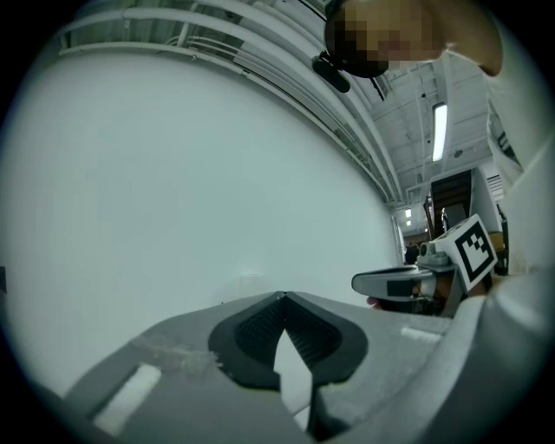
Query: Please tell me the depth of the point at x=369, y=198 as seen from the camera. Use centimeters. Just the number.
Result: 174.1
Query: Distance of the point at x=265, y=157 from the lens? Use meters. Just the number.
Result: 0.609
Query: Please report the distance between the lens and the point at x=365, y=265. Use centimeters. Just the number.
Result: 114.6
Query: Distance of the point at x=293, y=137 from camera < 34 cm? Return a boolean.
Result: false
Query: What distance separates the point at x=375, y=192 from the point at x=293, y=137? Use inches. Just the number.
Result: 86.4
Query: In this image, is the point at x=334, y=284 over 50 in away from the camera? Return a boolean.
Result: false
